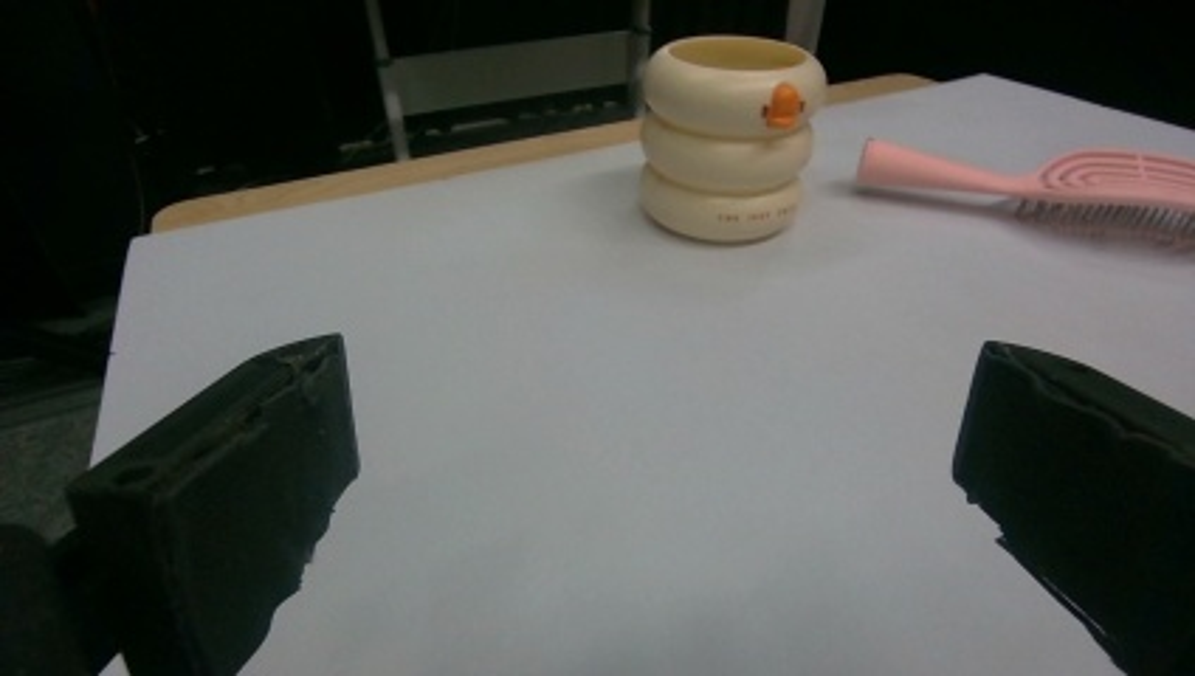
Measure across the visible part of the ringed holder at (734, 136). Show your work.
Physical span ≈ 9.8 cm
Edges: (640, 135), (812, 143)
Apparent span = √((812 - 640)² + (143 - 135)²) = 172 px
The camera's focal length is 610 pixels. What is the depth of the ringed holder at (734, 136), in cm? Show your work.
Distance = focal length × physical span / apparent span = 610 × 9.8 / 172 = 34.8 cm
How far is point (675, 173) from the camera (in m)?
0.352
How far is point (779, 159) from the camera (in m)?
0.338
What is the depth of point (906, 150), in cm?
40.2
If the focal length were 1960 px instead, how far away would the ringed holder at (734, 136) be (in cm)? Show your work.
Distance = focal length × physical span / apparent span = 1960 × 9.8 / 172 = 111.7 cm
